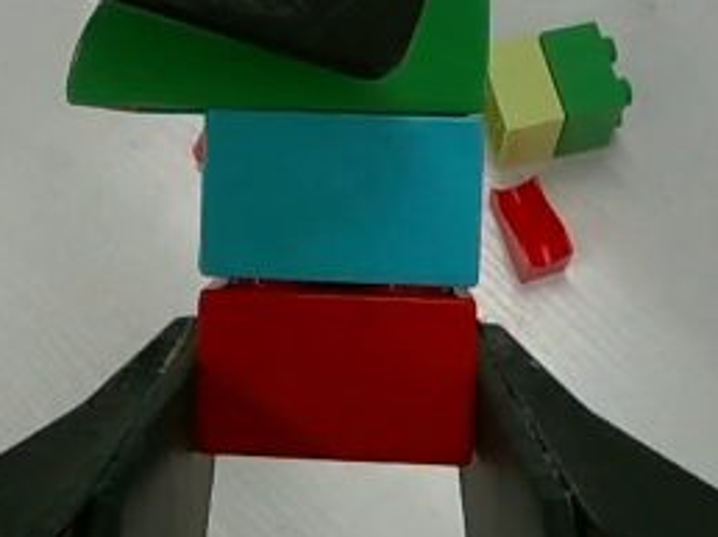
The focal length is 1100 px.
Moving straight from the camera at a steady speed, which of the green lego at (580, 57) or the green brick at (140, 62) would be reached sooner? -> the green brick
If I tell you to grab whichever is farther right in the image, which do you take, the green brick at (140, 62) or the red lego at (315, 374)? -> the red lego
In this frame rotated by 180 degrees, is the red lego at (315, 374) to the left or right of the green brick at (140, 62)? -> left
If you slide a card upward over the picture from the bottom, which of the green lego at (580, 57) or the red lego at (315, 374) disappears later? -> the green lego
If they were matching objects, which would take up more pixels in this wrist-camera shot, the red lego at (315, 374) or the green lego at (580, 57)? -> the red lego
